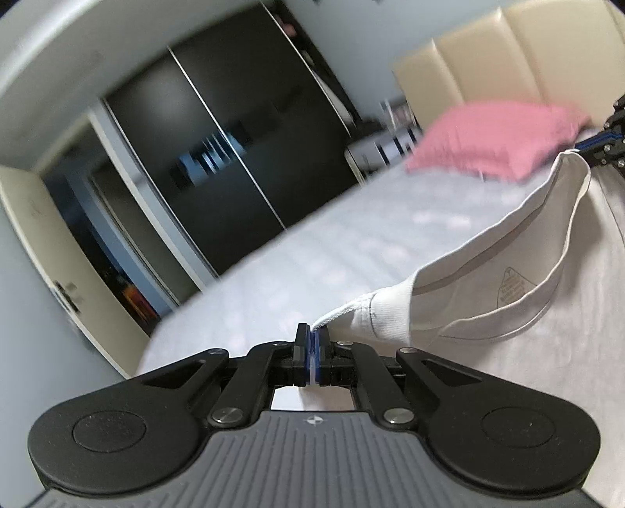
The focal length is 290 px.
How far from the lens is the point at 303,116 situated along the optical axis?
6.727 feet

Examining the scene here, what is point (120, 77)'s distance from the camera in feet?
5.175

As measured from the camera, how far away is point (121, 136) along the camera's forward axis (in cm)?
170.6

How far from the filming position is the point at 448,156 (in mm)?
950

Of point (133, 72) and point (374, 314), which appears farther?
point (133, 72)

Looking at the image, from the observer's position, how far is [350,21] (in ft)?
4.499

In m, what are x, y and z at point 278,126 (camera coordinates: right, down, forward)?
(-0.296, -1.014, 2.022)

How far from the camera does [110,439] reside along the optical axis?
0.042 metres

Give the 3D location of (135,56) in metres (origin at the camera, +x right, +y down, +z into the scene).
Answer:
(-1.429, -1.608, 1.523)

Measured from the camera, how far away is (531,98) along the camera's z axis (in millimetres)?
751

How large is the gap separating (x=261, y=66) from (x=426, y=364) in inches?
94.15

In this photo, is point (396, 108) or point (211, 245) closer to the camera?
point (396, 108)

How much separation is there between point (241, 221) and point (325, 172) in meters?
0.742

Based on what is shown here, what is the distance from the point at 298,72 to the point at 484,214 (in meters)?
1.968

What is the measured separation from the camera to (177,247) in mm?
1950

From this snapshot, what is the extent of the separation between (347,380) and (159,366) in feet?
3.709

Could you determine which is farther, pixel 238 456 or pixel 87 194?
pixel 87 194

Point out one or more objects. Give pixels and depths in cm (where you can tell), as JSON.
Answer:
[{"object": "dark wardrobe", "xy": [242, 129], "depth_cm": 195.9}, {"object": "white T-shirt", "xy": [508, 273]}, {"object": "pale bed", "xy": [296, 250]}]
